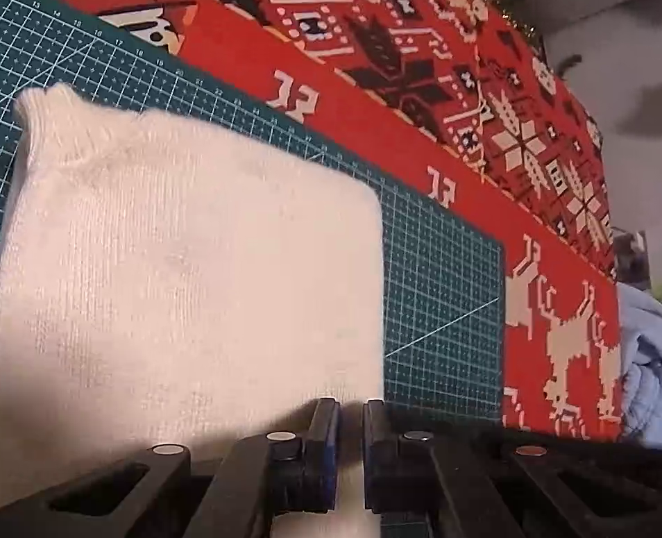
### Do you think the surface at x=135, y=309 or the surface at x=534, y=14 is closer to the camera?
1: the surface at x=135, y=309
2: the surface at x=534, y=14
1

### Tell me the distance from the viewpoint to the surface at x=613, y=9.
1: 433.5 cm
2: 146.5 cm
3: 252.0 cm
2

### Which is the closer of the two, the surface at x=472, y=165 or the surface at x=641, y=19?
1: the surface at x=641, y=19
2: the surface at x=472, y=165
2

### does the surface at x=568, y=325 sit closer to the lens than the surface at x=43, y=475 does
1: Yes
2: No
2

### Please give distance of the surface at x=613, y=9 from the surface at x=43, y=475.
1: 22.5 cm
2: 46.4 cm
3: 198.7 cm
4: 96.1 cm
3

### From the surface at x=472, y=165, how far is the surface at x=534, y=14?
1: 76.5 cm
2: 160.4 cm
2

